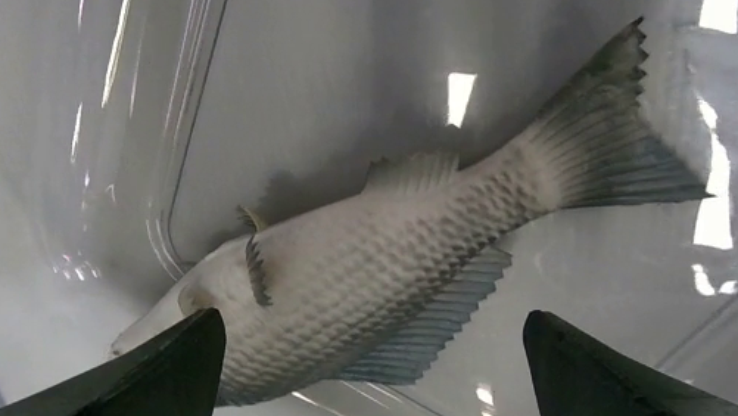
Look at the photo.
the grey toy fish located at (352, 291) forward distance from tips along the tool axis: 18 millimetres
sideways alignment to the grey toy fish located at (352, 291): 8 millimetres left
